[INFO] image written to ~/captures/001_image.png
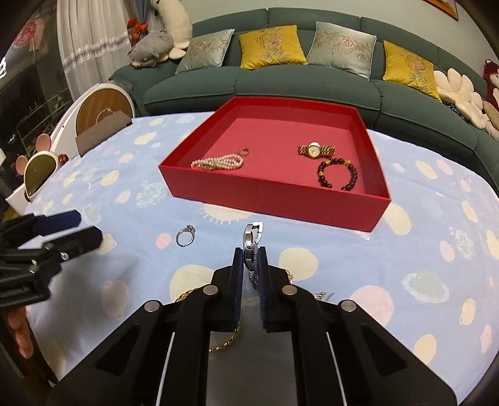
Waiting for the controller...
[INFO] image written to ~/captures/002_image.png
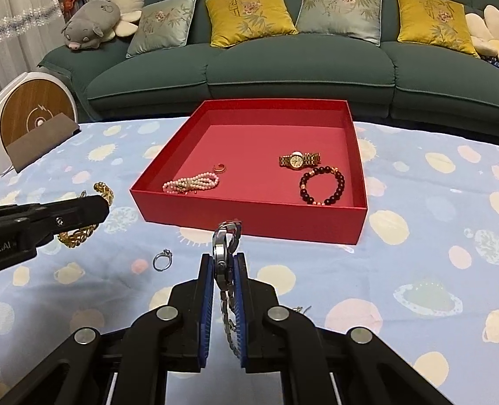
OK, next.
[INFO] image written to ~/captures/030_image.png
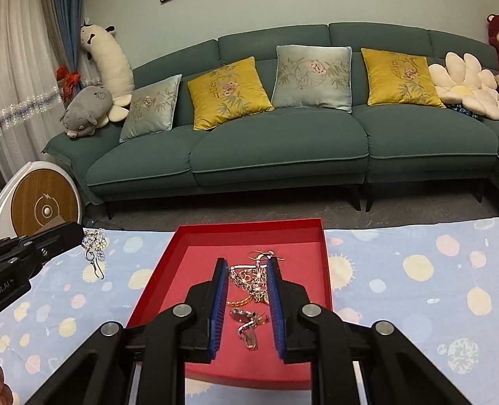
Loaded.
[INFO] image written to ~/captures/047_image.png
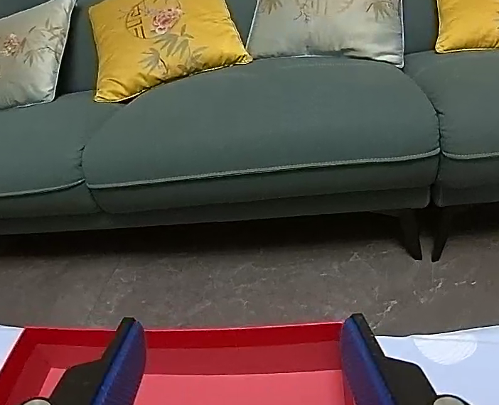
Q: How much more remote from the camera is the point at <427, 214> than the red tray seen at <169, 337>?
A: 69.2 cm.
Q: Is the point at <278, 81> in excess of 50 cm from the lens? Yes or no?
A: Yes.
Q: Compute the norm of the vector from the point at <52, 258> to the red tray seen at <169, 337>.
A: 104.5 cm.
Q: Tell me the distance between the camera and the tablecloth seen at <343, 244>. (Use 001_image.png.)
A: 16.5 cm.
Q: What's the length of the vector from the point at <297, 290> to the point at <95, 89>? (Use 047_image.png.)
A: 83.5 cm.
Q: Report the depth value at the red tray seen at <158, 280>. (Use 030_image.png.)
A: 32.3 cm.
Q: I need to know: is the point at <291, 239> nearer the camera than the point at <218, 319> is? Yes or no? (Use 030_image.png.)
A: No.
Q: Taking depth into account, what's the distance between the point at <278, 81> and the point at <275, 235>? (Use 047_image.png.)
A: 39.7 cm.
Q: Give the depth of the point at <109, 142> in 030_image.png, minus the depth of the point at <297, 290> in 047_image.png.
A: 38.0 cm.
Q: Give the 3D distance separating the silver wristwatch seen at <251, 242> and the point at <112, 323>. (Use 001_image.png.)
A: 16.2 cm.
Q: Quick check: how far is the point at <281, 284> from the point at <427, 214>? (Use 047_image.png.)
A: 38.3 cm.
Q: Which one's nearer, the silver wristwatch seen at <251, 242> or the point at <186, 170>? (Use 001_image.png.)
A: The silver wristwatch seen at <251, 242>.
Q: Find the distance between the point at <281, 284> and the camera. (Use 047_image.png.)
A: 95.6 cm.
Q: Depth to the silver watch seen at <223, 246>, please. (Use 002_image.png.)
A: 12.2 cm.
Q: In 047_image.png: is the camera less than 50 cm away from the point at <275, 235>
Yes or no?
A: No.
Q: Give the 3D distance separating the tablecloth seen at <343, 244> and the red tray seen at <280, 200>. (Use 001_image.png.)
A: 7.5 cm.
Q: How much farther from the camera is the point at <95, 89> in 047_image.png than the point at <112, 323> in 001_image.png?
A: 111.2 cm.
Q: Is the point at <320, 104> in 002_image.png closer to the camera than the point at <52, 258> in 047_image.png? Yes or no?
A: Yes.
